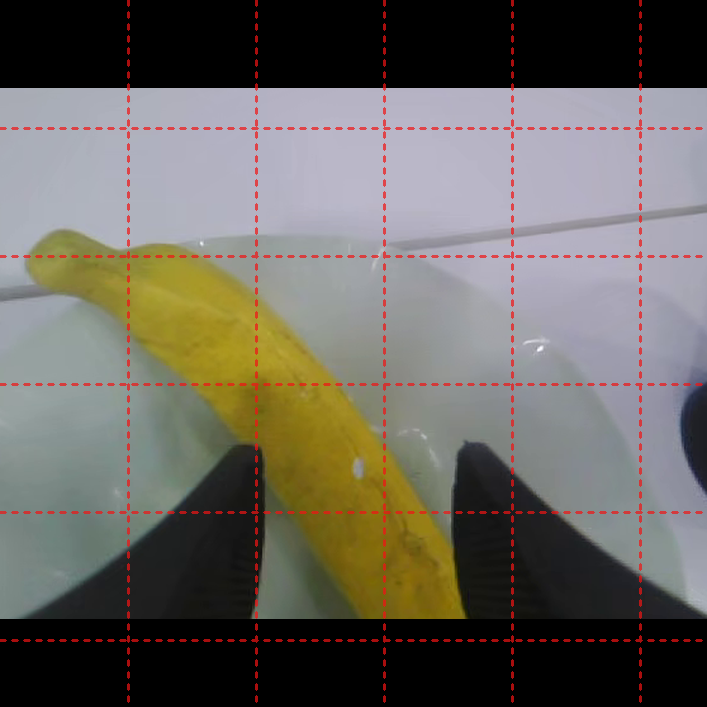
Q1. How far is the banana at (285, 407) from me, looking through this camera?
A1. Roughly 0.198 m.

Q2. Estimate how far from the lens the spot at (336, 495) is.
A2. Roughly 0.198 m.

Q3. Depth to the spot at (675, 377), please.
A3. Roughly 0.301 m.

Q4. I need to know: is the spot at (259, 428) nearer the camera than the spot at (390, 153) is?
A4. Yes.

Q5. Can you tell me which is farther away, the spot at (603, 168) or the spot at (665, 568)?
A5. The spot at (603, 168).

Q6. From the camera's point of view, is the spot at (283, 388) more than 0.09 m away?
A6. Yes.

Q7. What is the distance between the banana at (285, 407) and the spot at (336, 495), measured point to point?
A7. Roughly 0.032 m.

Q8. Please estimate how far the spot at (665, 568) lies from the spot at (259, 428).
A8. Roughly 0.134 m.

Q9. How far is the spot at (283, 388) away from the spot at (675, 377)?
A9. Roughly 0.204 m.

